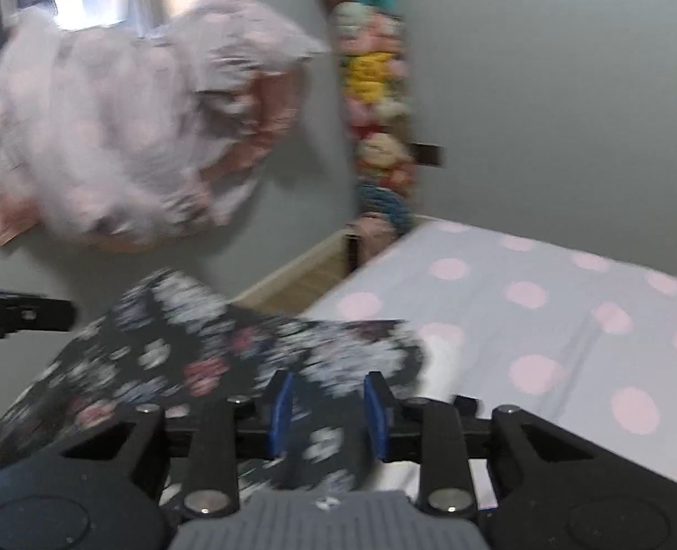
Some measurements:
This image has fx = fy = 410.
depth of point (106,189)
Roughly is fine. 73 cm.
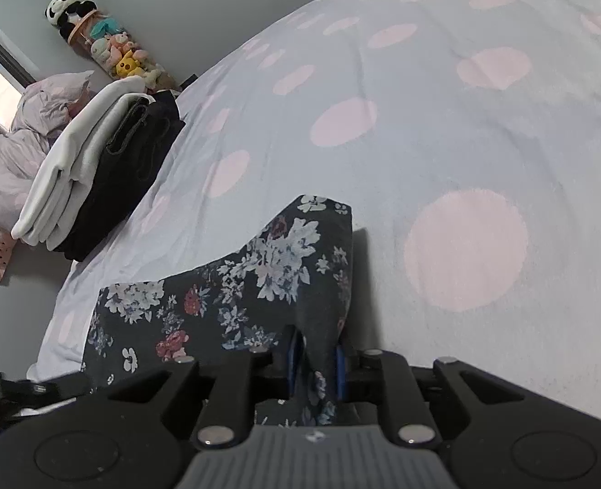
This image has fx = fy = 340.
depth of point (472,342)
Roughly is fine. 14 cm.
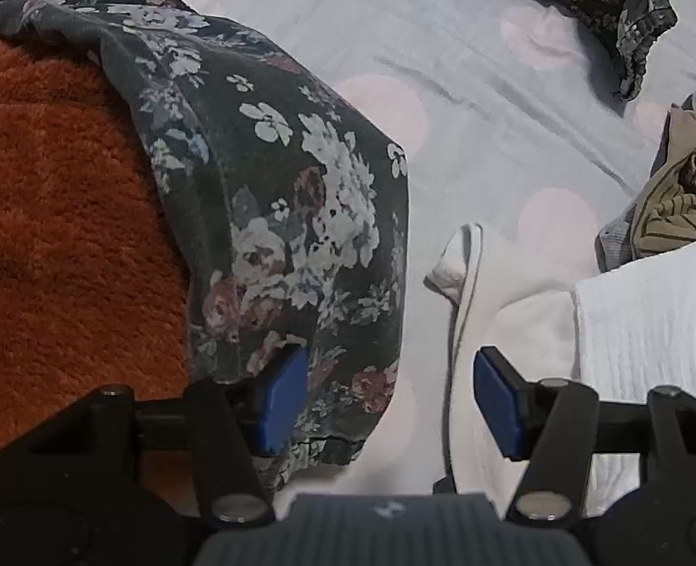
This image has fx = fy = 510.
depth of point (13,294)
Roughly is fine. 13 cm.
